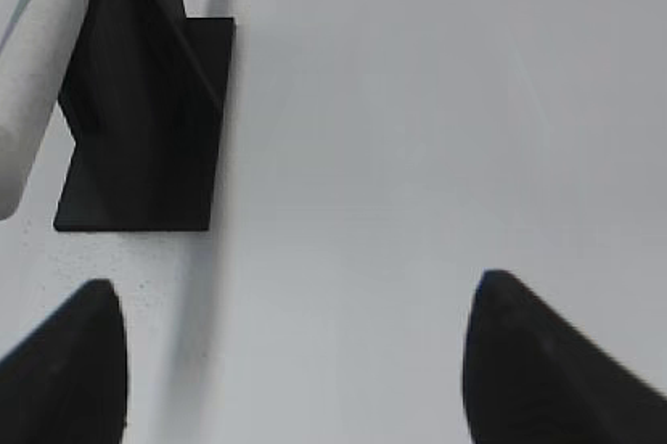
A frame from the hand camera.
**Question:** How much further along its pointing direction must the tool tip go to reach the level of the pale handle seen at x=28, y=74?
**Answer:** 15.2 cm

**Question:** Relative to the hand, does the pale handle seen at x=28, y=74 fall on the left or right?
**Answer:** left

